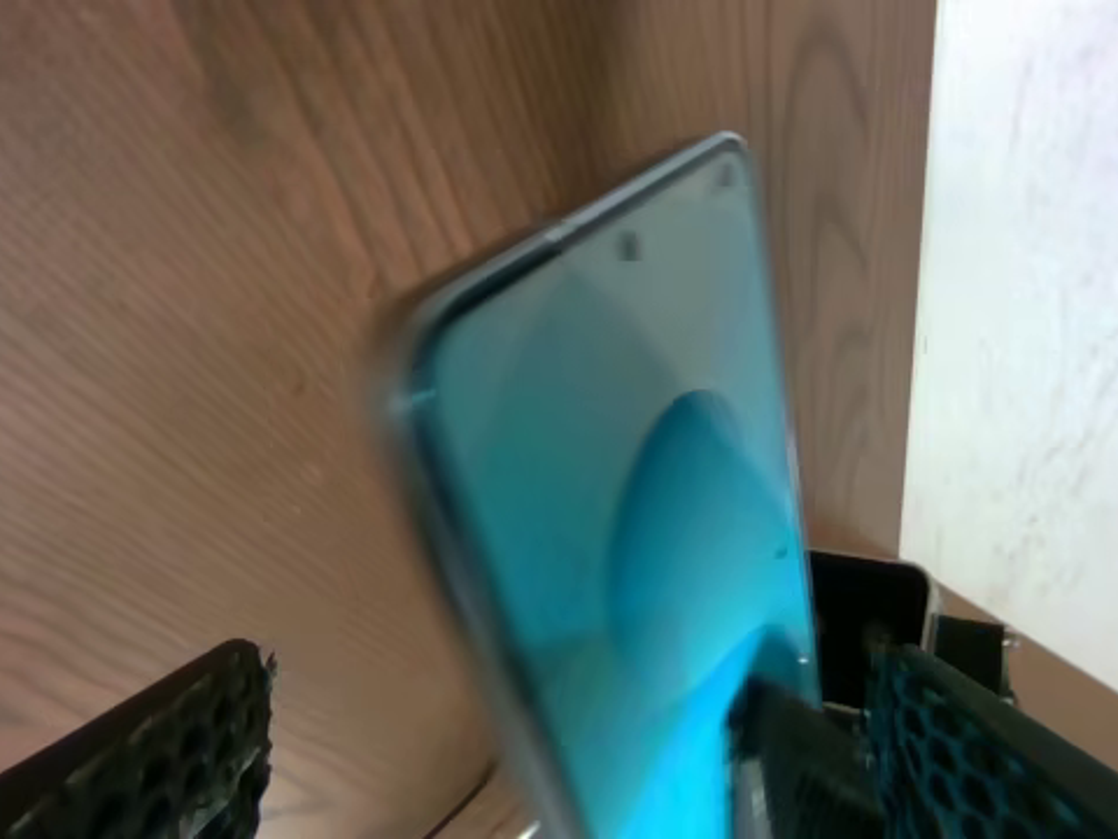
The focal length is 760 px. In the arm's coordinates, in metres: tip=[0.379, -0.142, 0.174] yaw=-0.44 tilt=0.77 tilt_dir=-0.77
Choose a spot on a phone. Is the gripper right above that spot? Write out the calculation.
Phone: pixel (590, 411)
Spot straight below the gripper: (560, 688)
Offset right in the image ≈ 0.008 m
Offset up in the image ≈ 0.038 m
Image right, in the arm's axes = (cos(yaw), sin(yaw)) = (cos(-0.44), sin(-0.44)) = (0.905, -0.426)
Image up, in the arm's axes = (-sin(yaw), cos(yaw)) = (0.426, 0.905)
Move = offset right * image right + offset up * image up = 0.008 * (0.905, -0.426) + 0.038 * (0.426, 0.905) = (0.023, 0.031) m
Goal = tip + move = (0.379, -0.142) + (0.023, 0.031) = (0.402, -0.111) m
Distance to move = sqrt(0.023^2 + 0.031^2) = 0.039 m
Lined up (within 0.02 m)? 0.039 >= 0.02, so no
